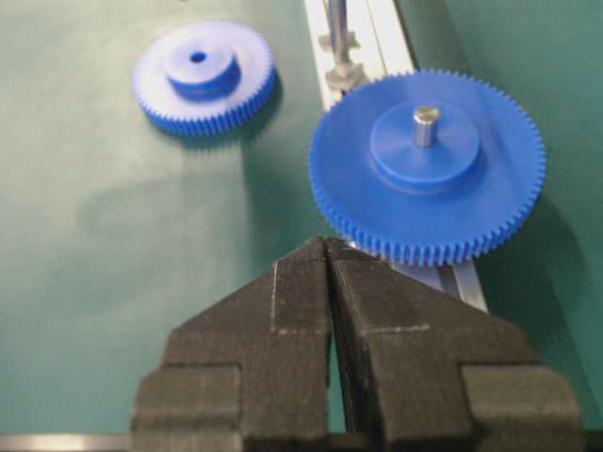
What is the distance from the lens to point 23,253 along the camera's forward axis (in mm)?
368

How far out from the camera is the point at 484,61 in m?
0.404

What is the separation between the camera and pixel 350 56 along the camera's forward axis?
40.2cm

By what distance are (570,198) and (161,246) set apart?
0.767 ft

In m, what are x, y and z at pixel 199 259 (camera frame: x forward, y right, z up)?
(0.350, -0.056, -0.014)

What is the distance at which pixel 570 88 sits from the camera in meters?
0.383

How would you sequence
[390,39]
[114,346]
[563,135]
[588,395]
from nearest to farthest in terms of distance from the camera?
[588,395]
[114,346]
[563,135]
[390,39]

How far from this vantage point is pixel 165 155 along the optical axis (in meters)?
0.396

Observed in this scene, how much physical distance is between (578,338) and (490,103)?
5.07 inches

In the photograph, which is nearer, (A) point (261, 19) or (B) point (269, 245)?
(B) point (269, 245)

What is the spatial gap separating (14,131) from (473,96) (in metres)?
0.308

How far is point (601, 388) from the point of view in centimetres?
28.4

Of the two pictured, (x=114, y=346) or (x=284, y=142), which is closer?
(x=114, y=346)

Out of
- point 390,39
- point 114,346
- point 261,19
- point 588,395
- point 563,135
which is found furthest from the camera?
point 261,19

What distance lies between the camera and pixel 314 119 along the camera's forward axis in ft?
1.300

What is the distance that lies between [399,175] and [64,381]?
0.203 m

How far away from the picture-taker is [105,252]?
361 millimetres

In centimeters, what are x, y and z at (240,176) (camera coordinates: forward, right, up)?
(37.8, -3.5, 3.6)

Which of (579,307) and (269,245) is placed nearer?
(579,307)

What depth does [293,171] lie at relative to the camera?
1.230 feet

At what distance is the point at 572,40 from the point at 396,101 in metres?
0.157

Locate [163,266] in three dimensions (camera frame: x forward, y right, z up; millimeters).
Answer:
(351, -77, -18)

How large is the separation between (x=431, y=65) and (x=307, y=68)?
84mm
